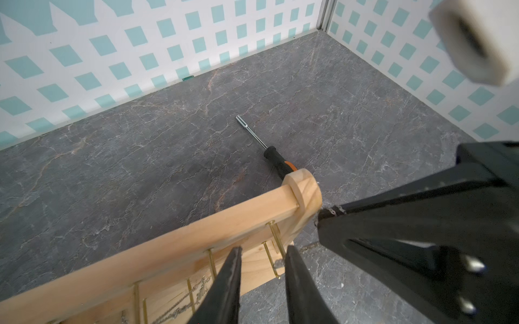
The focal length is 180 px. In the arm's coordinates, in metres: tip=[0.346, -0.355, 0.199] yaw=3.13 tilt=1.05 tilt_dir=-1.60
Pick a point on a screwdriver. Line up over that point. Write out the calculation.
Screwdriver: at (283, 166)
Spot straight below the gripper: (258, 273)
Error right in the picture: about 0.042 m
Error up in the picture: about 0.144 m
Picture right, in the arm's axes = (cos(yaw), sin(yaw)) = (cos(3.13), sin(3.13)) = (-1.000, 0.012)
Picture up, in the arm's axes = (-sin(yaw), cos(yaw)) = (-0.012, -1.000)
Move = error right * picture right + error up * picture up = 0.042 * (-1.000, 0.012) + 0.144 * (-0.012, -1.000) = (-0.044, -0.143) m
New position = tip + move = (0.346, -0.355) + (-0.044, -0.143) = (0.302, -0.498) m
Distance to move = sqrt((-0.044)^2 + (-0.143)^2) = 0.150 m
Lined up already (within 0.02 m)? 0.150 >= 0.02, so no
